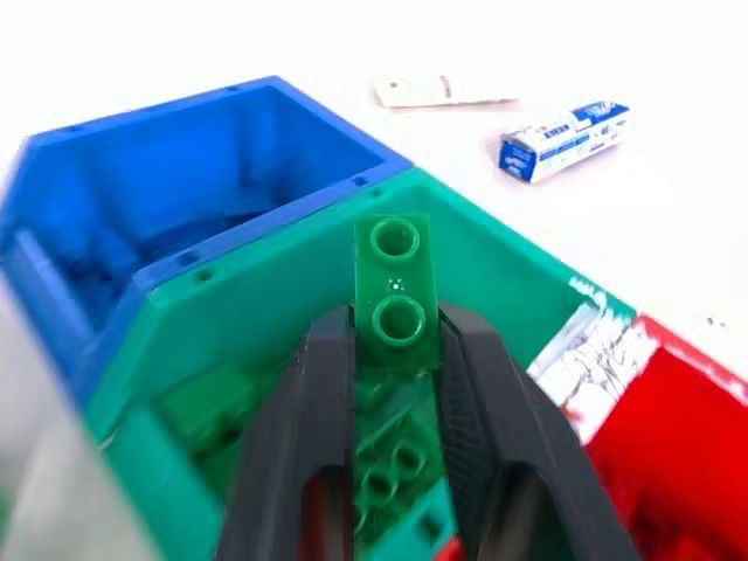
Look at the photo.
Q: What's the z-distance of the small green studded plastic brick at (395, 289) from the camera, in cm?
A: 9.2
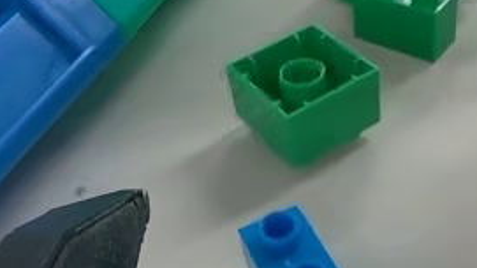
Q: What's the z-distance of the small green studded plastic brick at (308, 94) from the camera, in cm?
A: 19.1
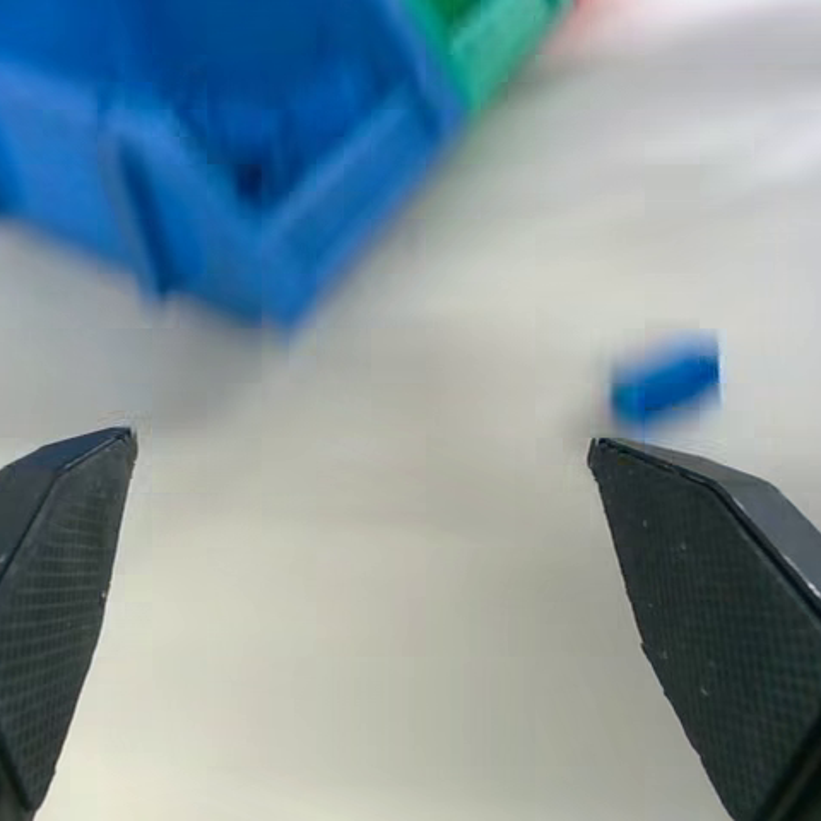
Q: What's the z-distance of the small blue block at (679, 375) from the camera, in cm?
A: 18.6
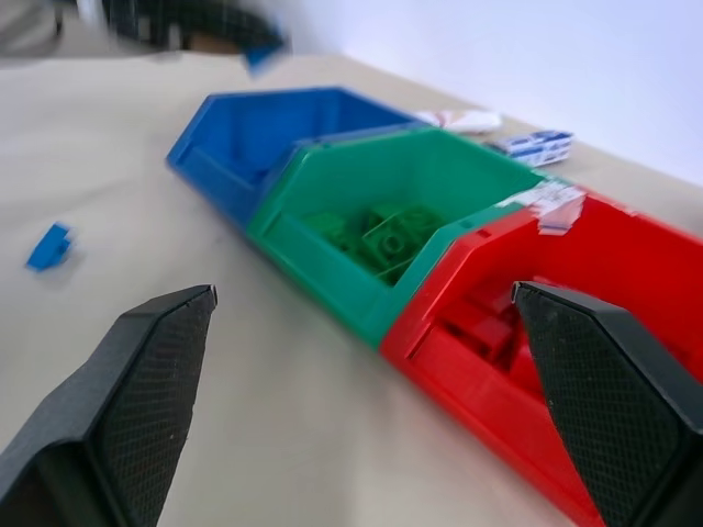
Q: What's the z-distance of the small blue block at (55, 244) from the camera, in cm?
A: 25.5
